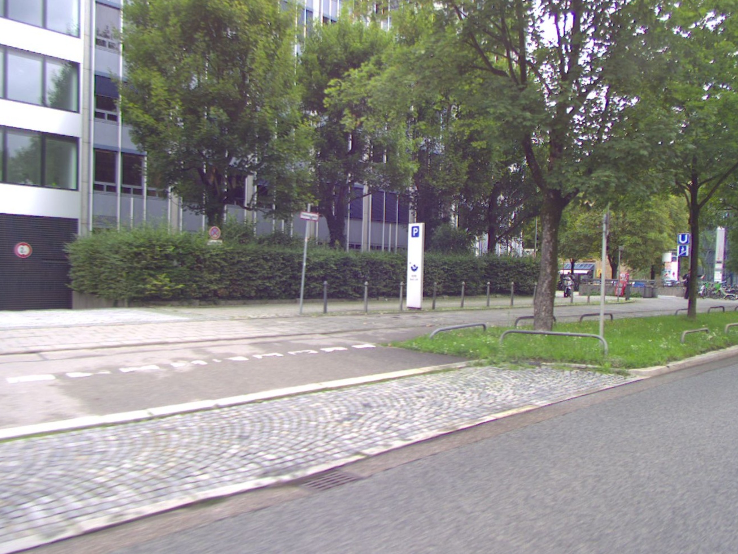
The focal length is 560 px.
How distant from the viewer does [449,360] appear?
9.54 m

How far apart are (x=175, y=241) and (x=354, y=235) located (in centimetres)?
1789

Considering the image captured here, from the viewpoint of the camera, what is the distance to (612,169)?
12540 mm

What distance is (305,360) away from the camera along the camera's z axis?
8.75 meters

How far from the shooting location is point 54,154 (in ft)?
86.9

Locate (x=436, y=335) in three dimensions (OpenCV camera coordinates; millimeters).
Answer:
(1320, 1110, 11181)

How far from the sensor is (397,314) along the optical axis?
16025 millimetres

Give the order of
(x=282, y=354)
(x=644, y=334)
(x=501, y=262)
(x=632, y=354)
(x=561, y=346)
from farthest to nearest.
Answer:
(x=501, y=262) → (x=644, y=334) → (x=561, y=346) → (x=632, y=354) → (x=282, y=354)

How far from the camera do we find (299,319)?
536 inches

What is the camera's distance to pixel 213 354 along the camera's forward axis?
882cm

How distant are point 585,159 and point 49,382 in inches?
410

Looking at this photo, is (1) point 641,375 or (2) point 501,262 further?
(2) point 501,262

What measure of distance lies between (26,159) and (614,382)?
28437 millimetres

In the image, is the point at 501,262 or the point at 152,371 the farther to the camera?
the point at 501,262

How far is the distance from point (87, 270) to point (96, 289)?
131cm

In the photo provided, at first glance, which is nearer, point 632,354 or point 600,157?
point 632,354

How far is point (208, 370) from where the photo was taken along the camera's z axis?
778 cm

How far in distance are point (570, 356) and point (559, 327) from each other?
2587 millimetres

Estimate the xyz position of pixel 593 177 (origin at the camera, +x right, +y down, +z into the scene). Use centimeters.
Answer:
(444, -189, 1137)

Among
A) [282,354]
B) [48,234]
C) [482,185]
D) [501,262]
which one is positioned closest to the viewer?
[282,354]

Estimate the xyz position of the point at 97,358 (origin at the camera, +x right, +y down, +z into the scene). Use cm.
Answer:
(-397, 115, 797)

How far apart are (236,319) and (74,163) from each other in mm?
15601

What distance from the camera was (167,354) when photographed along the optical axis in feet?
28.1
